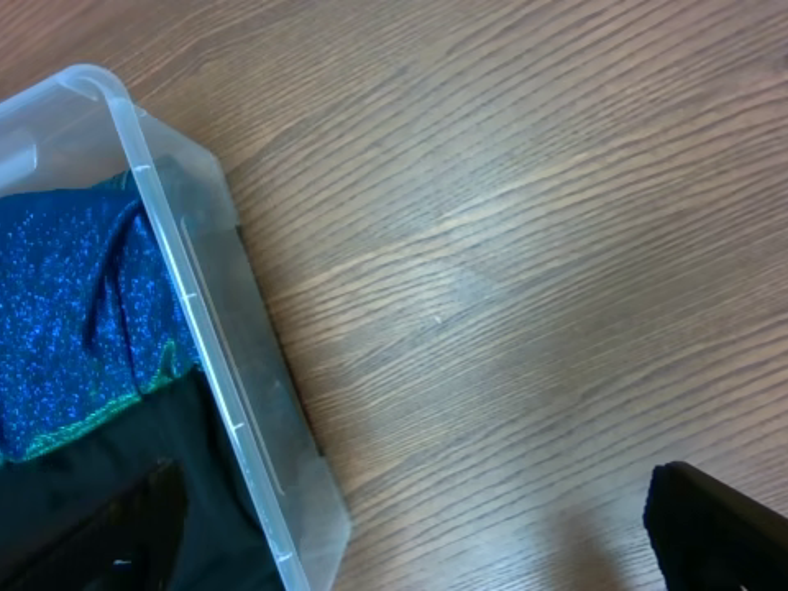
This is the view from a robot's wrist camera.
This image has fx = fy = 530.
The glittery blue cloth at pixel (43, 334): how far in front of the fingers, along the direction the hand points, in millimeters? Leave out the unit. 225
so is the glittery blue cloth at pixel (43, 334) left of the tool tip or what yes
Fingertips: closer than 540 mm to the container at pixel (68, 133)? yes
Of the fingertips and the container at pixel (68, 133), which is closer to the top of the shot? the container at pixel (68, 133)
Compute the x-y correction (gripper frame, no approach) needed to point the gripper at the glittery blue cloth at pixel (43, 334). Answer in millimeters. 241 to the left, then 94 down
